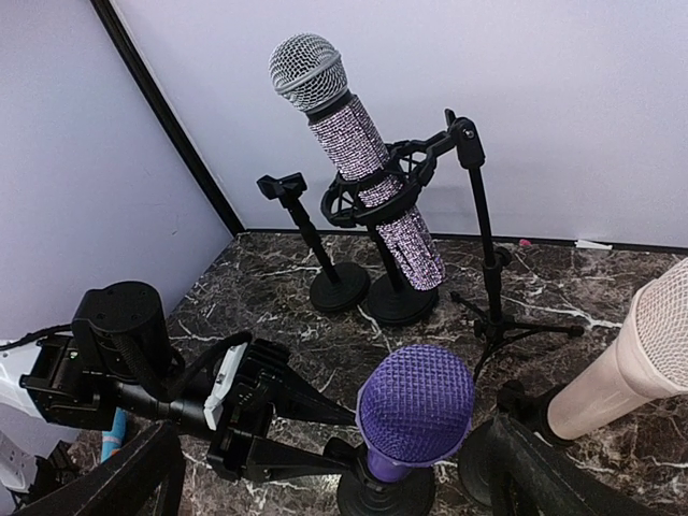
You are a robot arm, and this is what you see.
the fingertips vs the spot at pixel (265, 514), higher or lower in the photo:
higher
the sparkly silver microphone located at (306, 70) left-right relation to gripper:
left
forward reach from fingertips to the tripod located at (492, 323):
26 centimetres
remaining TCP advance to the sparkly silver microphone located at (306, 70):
18 centimetres
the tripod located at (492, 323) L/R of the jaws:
right
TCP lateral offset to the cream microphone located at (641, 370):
right by 11 centimetres
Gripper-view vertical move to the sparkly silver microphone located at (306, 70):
up
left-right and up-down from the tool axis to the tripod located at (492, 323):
right by 18 centimetres, down by 15 centimetres
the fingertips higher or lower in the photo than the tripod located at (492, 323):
lower
